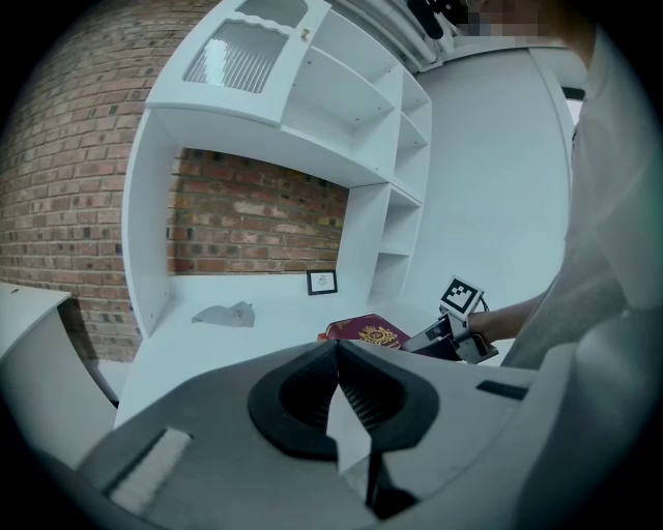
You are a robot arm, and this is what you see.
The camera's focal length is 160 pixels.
Of the spot at pixel (467, 209) and the brick wall at (239, 223), the one in front from the camera's view is the brick wall at (239, 223).
Between the spot at pixel (455, 176) and the spot at pixel (451, 357), the one closer to the camera is the spot at pixel (451, 357).
Checking the spot at pixel (313, 167) against the spot at pixel (225, 312), the one with less depth is the spot at pixel (225, 312).
The camera is separated from the spot at pixel (442, 258) by 88.3 cm.
